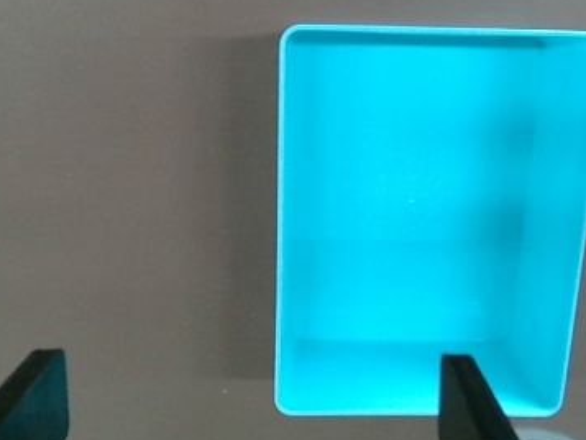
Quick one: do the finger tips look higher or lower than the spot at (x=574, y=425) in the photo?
higher
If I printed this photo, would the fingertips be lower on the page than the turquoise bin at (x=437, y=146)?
yes
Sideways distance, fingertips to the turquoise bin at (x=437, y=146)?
0.14 m right
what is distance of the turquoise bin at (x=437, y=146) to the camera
0.58 m
